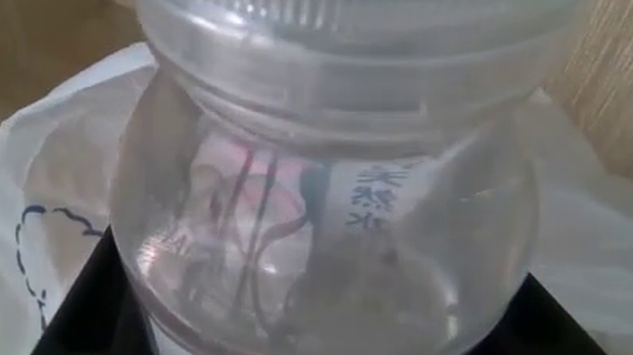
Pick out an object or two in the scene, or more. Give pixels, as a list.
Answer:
- bottle (330, 251)

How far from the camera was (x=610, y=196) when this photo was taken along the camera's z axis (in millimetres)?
284

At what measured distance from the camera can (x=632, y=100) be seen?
265mm

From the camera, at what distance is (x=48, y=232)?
12.6 centimetres

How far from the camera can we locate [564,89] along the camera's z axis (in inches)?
10.94

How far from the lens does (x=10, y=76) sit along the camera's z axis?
0.338 metres

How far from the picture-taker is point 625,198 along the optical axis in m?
0.284
